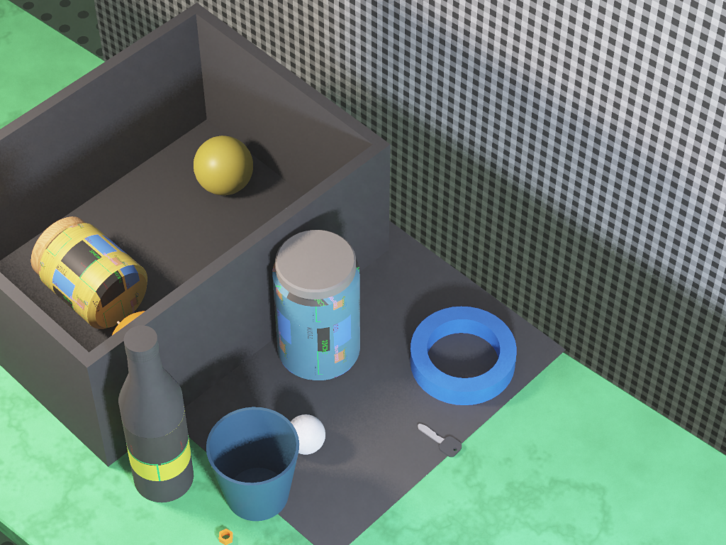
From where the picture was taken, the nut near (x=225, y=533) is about 1.73 m away.
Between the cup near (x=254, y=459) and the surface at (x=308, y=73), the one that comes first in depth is the cup near (x=254, y=459).
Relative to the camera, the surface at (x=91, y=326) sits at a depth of 1.85 m.
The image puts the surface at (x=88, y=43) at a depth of 3.05 m.
